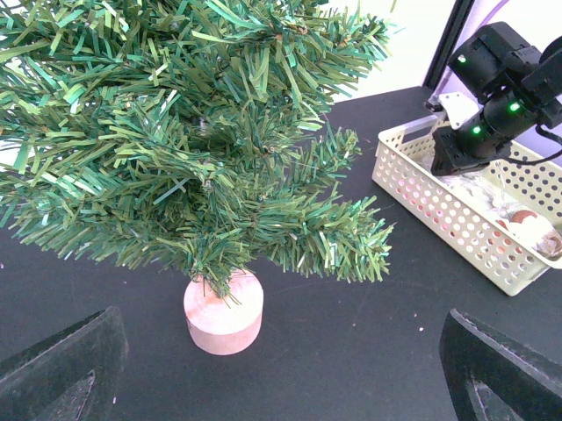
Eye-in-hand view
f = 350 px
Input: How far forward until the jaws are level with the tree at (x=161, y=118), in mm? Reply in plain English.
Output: Measured along the approach axis, the fingertips are short of the tree at (x=161, y=118) by 93 mm.
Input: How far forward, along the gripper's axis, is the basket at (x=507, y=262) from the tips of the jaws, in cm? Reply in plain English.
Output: Along where the gripper points, the separation between its tips and the basket at (x=507, y=262) is 28.5 cm.
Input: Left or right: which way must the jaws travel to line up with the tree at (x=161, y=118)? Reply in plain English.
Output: The tree at (x=161, y=118) is positioned to the gripper's left.
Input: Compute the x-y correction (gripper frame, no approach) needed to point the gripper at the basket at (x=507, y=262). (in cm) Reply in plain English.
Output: The alignment correction needed for the basket at (x=507, y=262) in gripper coordinates is 27.4 cm right and 16.6 cm down.
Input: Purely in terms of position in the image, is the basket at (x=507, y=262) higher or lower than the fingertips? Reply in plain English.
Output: In the image, the basket at (x=507, y=262) appears higher than the fingertips.
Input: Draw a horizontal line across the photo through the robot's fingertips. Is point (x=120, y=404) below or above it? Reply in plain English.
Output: Point (x=120, y=404) appears below the robot's fingertips in the photo.
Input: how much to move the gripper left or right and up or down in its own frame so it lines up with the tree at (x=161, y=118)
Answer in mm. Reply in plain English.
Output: The sideways and vertical offset from the gripper's axis to the tree at (x=161, y=118) is 59 mm left and 41 mm up.
